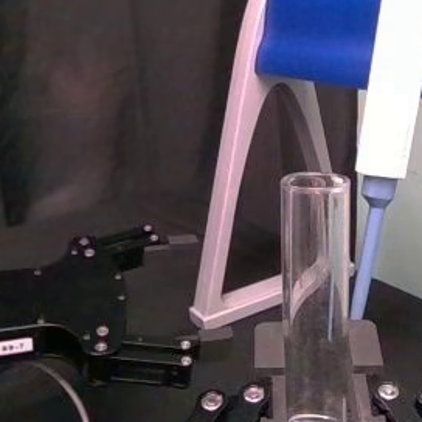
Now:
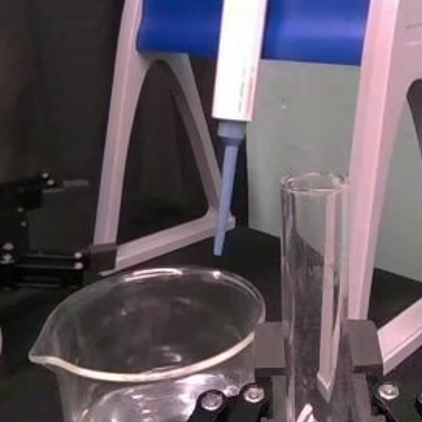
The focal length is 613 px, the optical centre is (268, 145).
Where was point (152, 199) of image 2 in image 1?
[258, 230]
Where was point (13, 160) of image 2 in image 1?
[111, 175]
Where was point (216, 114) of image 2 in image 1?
[362, 167]
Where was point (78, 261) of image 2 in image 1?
[185, 354]
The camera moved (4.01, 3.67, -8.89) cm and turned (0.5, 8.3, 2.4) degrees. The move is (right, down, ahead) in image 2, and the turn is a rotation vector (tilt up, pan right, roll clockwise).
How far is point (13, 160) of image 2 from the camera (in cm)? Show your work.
Match in image 1: (111, 175)
Lens distortion: small
Without the rotation = (111, 175) rotated by (-0.5, -8.3, -2.4) degrees = (14, 191)
Disparity in y = 191 - 160 = 31 px
Pixels from centre = 191 - 145 = 46 px
Depth = (focal length * move down - pixels from centre * move ahead) / disparity = (613 * 3.67 - 46 * (-8.89)) / 31 = (2249.71 - (-408.94)) / 31 = 2658.65 / 31 = 85.8 cm
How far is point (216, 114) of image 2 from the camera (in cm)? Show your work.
Match in image 1: (362, 167)
Lens distortion: small
Without the rotation = (362, 167) rotated by (-0.5, -8.3, -2.4) degrees = (273, 170)
Disparity in x = 273 - 216 = 57 px
Pixels from centre = 273 - 268 = 5 px
Depth = (focal length * move right - pixels from centre * move ahead) / disparity = (613 * 4.01 - 5 * (-8.89)) / 57 = (2458.13 - (-44.45)) / 57 = 2502.58 / 57 = 43.9 cm
